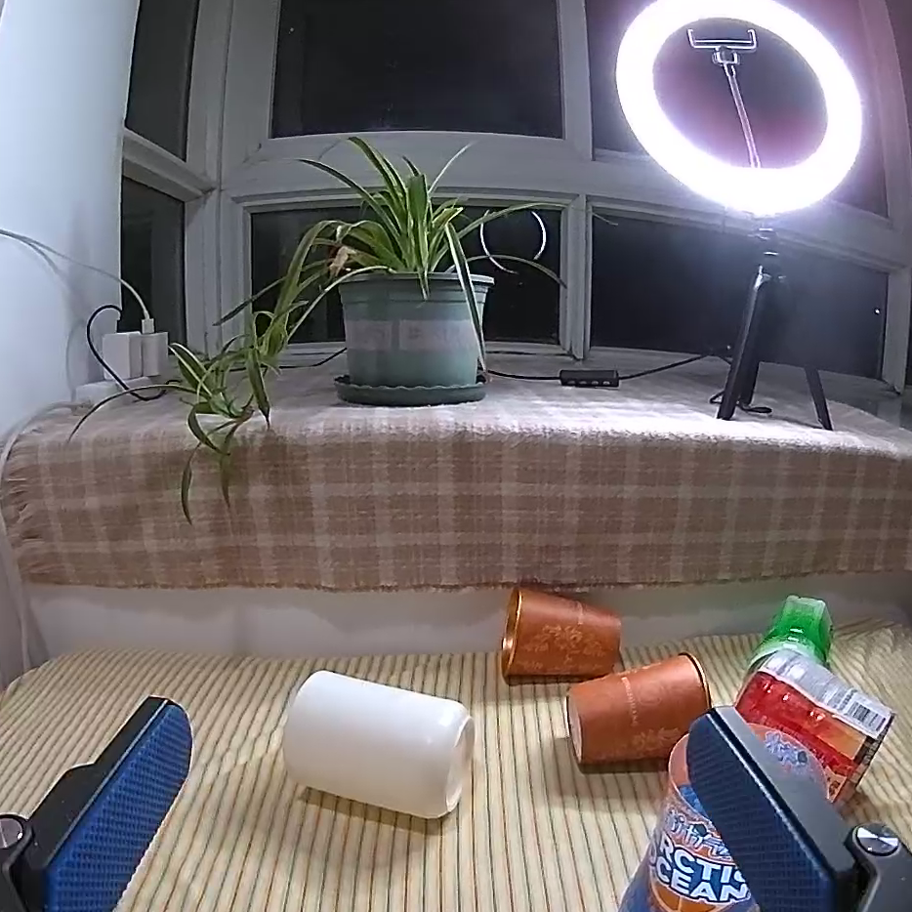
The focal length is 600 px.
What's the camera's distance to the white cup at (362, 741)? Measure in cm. 32.6
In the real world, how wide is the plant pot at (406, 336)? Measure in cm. 11.8
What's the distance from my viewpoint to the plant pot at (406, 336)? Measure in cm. 50.8
